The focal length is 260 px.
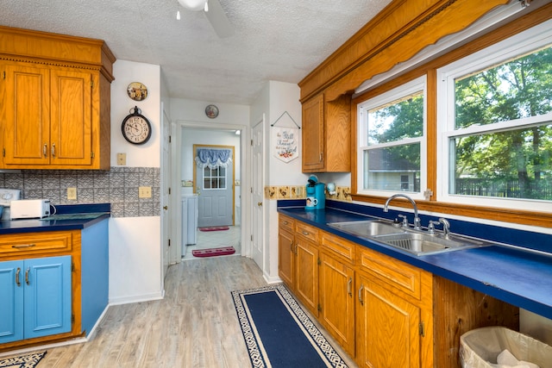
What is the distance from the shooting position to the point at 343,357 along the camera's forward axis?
5.88 ft

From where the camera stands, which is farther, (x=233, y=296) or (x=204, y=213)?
(x=204, y=213)

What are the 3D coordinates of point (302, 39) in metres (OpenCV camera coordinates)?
(0.22, -1.21, 2.16)

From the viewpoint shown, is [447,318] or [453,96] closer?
[447,318]

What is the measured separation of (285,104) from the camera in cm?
314

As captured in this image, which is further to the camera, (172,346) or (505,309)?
(172,346)

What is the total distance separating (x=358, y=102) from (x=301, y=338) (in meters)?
2.21

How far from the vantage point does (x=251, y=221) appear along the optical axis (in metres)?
3.98

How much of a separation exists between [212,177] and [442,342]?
6165 millimetres

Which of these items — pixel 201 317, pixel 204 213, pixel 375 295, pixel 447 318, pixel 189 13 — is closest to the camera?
pixel 447 318

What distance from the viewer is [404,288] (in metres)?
1.28

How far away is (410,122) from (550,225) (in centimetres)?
114

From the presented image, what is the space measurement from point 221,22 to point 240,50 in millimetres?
802

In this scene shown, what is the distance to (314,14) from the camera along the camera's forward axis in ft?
6.04

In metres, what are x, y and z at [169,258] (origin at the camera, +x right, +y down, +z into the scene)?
(-1.52, 1.06, 3.71)

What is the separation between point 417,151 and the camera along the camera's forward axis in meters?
2.03

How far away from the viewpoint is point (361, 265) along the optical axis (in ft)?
5.27

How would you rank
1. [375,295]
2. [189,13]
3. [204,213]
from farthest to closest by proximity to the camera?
[204,213] → [189,13] → [375,295]

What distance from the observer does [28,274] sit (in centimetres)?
183

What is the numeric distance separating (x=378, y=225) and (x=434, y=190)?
506 mm

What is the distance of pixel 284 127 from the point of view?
10.3 feet

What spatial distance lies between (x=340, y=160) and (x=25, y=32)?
2.90m

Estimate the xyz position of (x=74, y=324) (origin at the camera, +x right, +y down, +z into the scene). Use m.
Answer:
(-1.49, 1.04, 1.92)
